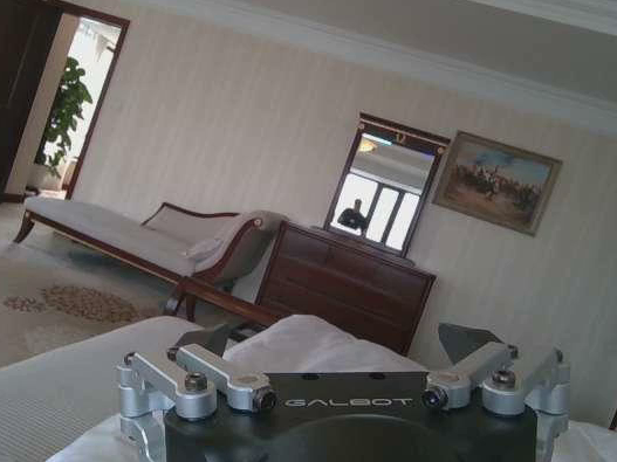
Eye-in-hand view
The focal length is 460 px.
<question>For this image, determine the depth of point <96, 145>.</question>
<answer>4.11 meters</answer>
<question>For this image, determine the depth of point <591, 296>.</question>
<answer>3.33 meters</answer>
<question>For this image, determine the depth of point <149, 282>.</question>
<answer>3.57 meters</answer>
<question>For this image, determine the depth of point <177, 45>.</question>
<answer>3.99 meters</answer>
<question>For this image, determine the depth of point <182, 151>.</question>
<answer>3.96 meters</answer>
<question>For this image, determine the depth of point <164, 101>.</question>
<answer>4.00 meters</answer>
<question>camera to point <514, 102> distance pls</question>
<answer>3.46 meters</answer>
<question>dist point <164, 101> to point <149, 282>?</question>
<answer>1.59 meters</answer>
